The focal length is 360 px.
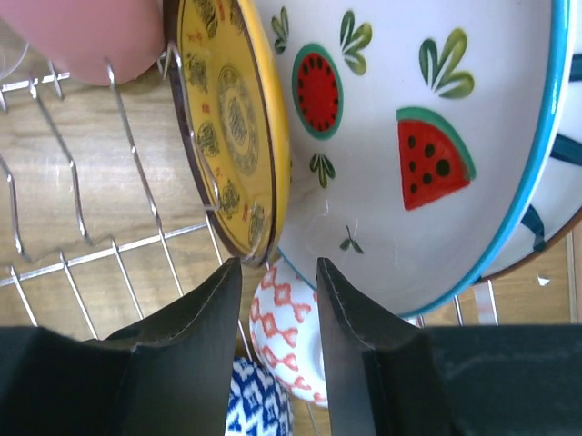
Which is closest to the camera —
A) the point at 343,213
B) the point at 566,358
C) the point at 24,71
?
the point at 566,358

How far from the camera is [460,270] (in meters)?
0.104

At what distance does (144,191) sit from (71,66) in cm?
8.8

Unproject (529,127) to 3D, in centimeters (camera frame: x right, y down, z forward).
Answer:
(5.2, -2.0, 7.8)

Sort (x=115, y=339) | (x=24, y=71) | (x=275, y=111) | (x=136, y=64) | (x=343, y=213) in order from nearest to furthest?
(x=115, y=339)
(x=275, y=111)
(x=343, y=213)
(x=136, y=64)
(x=24, y=71)

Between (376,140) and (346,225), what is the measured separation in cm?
4.9

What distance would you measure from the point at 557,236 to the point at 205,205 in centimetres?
18.9

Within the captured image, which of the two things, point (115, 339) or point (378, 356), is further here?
point (115, 339)

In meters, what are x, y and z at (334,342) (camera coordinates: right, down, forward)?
(0.010, 0.030, 0.086)

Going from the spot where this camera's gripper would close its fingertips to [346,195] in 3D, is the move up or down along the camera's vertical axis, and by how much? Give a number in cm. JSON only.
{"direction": "up", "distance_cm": 3.1}

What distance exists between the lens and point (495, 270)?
0.129 metres

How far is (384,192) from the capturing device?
0.140 m

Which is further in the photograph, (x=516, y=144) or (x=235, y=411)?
(x=235, y=411)

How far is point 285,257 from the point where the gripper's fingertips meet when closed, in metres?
0.064

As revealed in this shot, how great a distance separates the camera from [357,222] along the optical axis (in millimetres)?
161

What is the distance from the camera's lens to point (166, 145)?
0.818ft

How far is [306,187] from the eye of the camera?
0.625ft

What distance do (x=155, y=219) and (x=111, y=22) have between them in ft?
0.429

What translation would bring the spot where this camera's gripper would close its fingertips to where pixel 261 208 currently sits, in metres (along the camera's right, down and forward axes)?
(-0.010, -0.026, 0.034)

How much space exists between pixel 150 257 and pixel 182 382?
0.665ft

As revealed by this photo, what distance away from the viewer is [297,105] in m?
0.176

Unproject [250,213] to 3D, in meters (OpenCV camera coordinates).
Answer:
(-0.024, -0.004, 0.199)

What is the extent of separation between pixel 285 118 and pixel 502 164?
0.065m

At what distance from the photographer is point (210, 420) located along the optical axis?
0.091 m

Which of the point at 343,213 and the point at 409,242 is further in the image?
the point at 343,213

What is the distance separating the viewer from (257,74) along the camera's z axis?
10.9 centimetres

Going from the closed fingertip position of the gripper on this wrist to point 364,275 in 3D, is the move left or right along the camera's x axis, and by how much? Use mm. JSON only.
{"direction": "right", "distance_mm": 38}
